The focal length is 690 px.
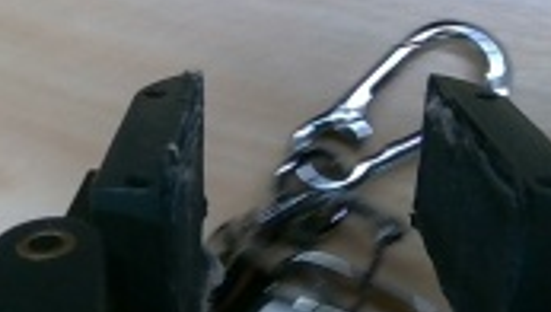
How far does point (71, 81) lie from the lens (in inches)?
5.61

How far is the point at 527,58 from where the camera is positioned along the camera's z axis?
14.0cm

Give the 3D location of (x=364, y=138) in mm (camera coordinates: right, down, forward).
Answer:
(18, -4, 140)

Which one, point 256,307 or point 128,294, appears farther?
point 256,307

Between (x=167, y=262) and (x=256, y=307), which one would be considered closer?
(x=167, y=262)

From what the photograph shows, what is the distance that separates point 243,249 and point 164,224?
63 mm

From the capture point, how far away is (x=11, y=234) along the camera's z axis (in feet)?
0.234

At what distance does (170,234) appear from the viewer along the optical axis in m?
0.076

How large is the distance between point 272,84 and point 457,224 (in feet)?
0.194

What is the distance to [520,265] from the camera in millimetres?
76

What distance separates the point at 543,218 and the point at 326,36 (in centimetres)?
7.7

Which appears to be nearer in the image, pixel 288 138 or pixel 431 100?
pixel 431 100

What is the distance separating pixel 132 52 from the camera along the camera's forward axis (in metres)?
0.143

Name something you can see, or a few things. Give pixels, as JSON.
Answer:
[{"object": "carabiner clip", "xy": [418, 65]}]

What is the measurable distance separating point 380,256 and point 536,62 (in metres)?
0.050

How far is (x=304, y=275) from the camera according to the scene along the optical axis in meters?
0.135

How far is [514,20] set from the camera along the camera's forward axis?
0.460 feet

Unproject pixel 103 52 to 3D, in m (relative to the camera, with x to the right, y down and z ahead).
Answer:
(-0.036, -0.022, 0.143)
